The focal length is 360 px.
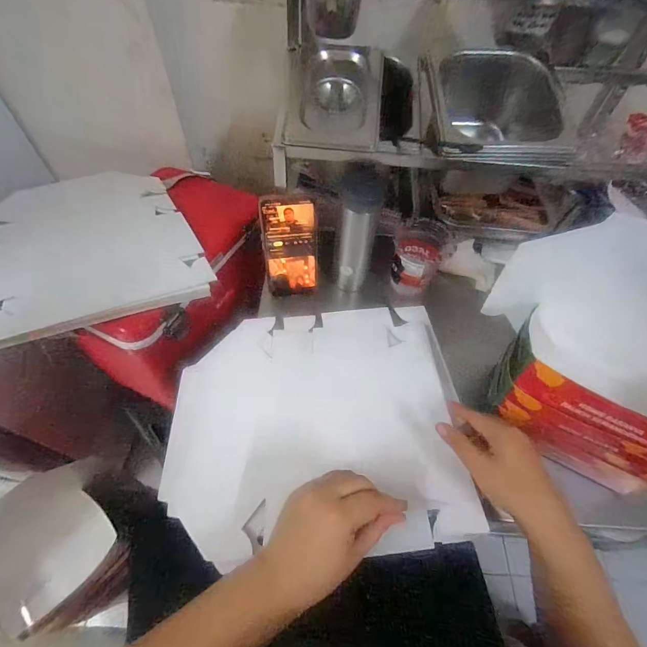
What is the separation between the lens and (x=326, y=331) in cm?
54.3

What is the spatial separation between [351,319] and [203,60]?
1.832 ft

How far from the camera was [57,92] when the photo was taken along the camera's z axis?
2.083ft

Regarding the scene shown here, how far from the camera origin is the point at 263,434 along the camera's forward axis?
1.481 feet

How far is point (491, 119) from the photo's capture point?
1.750 feet

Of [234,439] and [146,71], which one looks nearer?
[234,439]

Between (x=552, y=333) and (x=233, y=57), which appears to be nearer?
(x=552, y=333)

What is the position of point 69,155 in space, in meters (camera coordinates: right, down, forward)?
(-0.496, -0.328, 0.702)

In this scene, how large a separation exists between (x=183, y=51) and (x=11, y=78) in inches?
11.49

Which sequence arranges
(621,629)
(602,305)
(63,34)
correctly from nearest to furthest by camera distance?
(621,629) → (602,305) → (63,34)

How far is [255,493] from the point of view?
0.410m

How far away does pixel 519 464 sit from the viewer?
0.348 meters

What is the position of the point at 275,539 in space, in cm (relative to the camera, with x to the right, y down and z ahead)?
(-4.2, 19.3, 32.0)

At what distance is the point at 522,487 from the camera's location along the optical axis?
1.117 feet

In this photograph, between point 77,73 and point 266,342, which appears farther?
point 77,73

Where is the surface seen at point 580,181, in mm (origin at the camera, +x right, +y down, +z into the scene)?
(498, -275, 696)

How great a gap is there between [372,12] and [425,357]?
562 mm

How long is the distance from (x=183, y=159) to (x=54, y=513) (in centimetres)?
69.8

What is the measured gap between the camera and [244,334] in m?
0.531

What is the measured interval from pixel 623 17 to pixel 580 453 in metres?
0.574

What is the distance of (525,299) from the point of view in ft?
1.484

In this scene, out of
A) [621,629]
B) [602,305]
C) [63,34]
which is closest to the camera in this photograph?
[621,629]

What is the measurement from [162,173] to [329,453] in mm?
621
